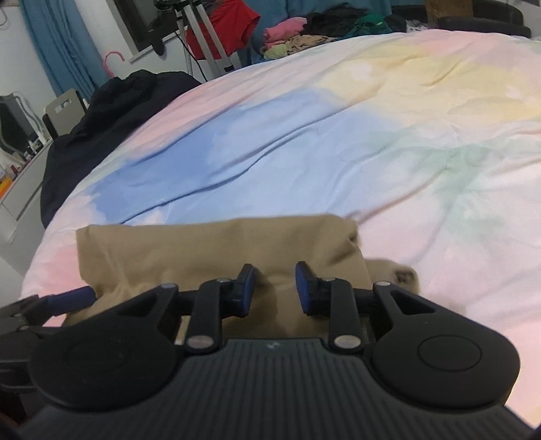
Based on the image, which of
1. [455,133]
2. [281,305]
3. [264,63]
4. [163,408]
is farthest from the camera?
[264,63]

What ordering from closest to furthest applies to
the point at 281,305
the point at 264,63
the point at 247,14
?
the point at 281,305, the point at 264,63, the point at 247,14

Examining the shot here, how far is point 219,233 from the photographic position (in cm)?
16.7

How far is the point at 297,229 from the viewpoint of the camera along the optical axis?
0.516 ft

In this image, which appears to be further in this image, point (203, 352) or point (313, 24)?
point (313, 24)

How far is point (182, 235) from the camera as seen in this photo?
16.8cm

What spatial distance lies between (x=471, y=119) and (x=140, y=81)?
2.115 ft

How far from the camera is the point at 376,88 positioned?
0.310m

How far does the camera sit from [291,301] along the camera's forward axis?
126 millimetres

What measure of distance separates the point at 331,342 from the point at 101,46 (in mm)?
2200

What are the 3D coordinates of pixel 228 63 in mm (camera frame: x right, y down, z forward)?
(-237, -738, 1089)

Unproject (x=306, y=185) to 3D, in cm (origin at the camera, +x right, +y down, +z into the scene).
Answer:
(2.8, -2.4, 23.3)

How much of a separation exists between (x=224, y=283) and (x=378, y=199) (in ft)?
0.495

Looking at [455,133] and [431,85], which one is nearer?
[455,133]

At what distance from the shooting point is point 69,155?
16.58 inches

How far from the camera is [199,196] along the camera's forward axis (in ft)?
0.887

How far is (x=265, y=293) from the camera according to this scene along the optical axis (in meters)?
0.132

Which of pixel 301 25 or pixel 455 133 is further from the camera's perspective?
pixel 301 25

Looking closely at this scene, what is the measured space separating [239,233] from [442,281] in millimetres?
140

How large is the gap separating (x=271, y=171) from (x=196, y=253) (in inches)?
5.25

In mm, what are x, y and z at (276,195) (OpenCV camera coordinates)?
(1, -15, 236)

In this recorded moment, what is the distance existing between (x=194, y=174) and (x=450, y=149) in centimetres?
28.9

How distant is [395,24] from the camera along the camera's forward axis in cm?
83.5
